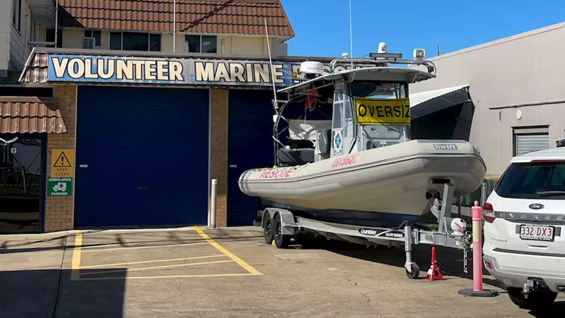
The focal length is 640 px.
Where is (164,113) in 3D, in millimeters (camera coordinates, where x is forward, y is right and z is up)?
(15867, -2903, 1116)

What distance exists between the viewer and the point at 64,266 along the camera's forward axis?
996 centimetres

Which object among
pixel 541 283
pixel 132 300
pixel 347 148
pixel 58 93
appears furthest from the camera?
pixel 58 93

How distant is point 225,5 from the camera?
21.8m

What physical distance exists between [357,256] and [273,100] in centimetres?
370

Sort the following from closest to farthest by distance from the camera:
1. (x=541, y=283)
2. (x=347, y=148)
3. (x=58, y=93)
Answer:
(x=541, y=283)
(x=347, y=148)
(x=58, y=93)

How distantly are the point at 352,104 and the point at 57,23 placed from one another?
13.2m

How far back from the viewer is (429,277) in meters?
8.95

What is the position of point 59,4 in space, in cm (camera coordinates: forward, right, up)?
(2070, -718, 497)

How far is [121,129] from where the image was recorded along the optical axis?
51.4 ft

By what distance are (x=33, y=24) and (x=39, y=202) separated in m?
7.83

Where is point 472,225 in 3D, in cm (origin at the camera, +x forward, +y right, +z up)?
(797, 236, -82)

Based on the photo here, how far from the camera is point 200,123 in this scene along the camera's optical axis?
16.1 m

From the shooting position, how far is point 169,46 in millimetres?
21859

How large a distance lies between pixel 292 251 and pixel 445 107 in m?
7.88

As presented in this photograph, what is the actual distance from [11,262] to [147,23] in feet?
40.9

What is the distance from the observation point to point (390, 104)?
10.4 metres

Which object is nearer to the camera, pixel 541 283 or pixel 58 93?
pixel 541 283

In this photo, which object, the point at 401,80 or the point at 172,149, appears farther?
the point at 172,149

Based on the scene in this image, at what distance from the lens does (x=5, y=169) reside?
48.8 feet

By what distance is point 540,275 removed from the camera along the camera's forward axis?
604 cm

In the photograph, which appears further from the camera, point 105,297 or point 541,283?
point 105,297

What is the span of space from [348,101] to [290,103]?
301 cm
